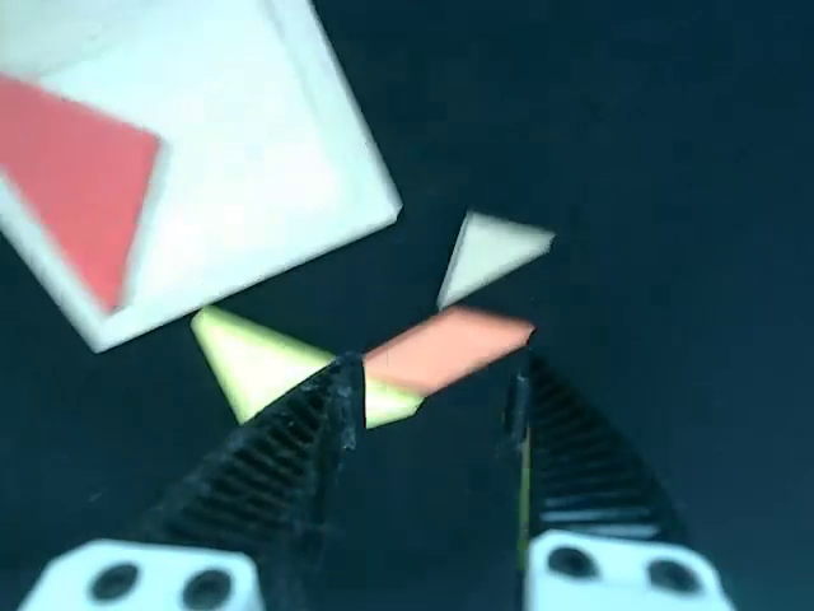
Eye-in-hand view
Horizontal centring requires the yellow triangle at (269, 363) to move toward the right.
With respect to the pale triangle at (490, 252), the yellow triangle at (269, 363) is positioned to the left in the frame.
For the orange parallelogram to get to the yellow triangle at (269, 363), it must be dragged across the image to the left.
